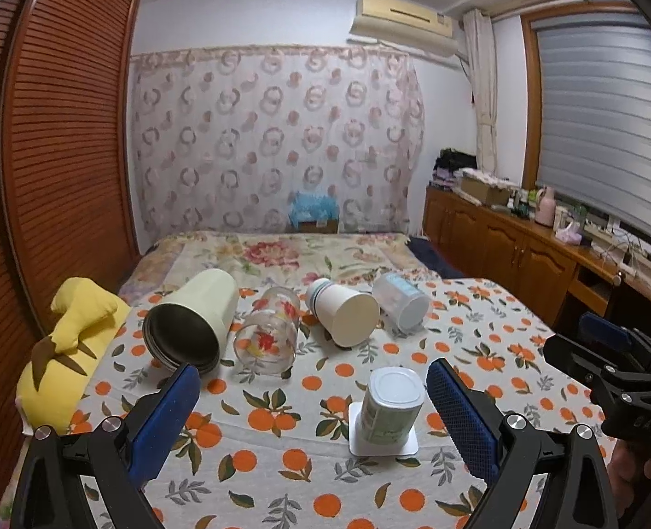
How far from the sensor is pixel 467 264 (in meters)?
1.814

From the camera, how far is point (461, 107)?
2.063 meters

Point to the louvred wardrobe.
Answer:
(38, 155)

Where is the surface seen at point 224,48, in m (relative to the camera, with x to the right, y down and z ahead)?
(-0.733, -1.661, 1.579)

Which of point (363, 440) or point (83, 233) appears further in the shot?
point (83, 233)

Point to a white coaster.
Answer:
(384, 445)

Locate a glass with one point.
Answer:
(269, 339)

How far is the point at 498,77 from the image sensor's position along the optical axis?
1.615m

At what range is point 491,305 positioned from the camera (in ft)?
1.457

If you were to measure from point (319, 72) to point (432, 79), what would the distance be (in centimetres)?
98.0

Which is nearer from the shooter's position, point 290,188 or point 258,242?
point 258,242

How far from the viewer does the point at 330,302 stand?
0.330 meters

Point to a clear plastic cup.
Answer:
(400, 300)

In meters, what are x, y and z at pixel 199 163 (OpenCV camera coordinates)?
(-0.950, -0.784, 1.912)

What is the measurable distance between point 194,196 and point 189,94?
0.829 meters

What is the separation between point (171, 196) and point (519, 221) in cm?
246.2

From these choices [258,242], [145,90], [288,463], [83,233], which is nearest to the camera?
[288,463]

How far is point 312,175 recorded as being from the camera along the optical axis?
214.1 centimetres

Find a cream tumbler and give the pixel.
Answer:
[193, 323]

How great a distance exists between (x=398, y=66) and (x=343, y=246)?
165.3 cm

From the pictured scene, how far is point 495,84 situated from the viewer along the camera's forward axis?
1643 mm

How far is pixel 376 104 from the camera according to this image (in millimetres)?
1964

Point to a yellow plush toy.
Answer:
[68, 353]
